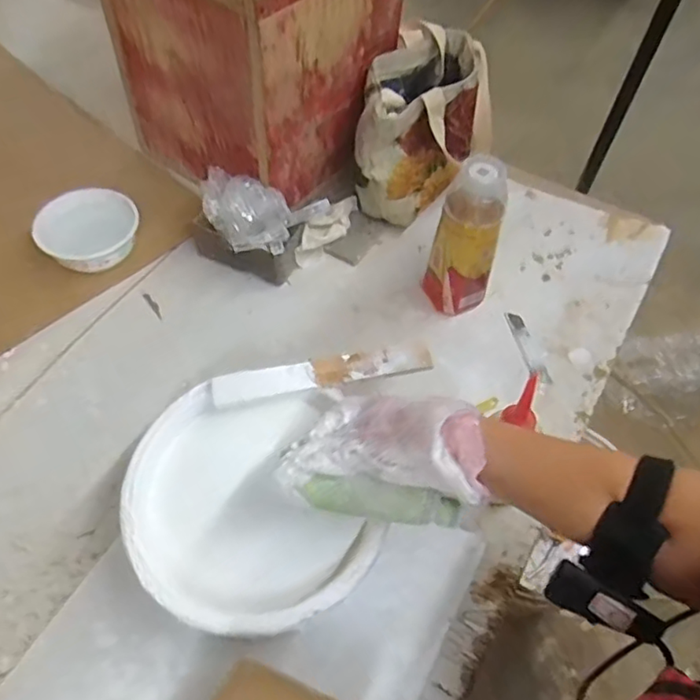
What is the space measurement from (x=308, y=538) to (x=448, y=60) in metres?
0.62

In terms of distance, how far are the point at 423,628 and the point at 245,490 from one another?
0.19 metres

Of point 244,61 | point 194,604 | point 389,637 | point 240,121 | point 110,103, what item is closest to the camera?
point 194,604

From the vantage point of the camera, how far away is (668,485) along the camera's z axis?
38.0 cm

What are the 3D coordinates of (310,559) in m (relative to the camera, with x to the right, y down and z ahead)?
(-0.032, 0.171, 0.496)

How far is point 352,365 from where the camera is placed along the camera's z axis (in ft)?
1.84

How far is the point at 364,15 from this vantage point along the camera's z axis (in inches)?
26.99

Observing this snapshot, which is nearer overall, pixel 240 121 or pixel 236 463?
pixel 236 463

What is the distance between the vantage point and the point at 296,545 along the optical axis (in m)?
0.50

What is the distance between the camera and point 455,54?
0.78 metres

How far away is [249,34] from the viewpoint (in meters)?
0.58

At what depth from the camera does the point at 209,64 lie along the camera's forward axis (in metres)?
0.64

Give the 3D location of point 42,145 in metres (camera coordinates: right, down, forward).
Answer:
(-0.428, -0.284, 0.847)

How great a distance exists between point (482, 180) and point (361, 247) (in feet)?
0.70

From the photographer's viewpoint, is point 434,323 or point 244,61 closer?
point 244,61

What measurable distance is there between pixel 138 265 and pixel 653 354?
1.18 m

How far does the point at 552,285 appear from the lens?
755mm

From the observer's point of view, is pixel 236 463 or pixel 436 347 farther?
pixel 436 347

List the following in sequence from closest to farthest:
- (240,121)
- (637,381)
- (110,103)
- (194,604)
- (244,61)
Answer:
(194,604)
(244,61)
(240,121)
(110,103)
(637,381)

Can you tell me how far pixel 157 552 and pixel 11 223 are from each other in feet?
1.65

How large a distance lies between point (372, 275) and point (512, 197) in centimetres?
25.4

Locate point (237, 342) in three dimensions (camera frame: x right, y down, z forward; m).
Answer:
(-0.127, -0.008, 0.693)

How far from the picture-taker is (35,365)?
0.65 m
